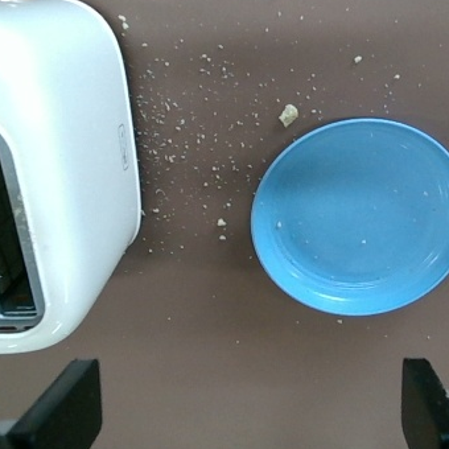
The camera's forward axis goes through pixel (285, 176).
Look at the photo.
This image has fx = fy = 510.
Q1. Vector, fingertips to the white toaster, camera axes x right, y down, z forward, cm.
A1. (-13.1, -10.2, 11.9)

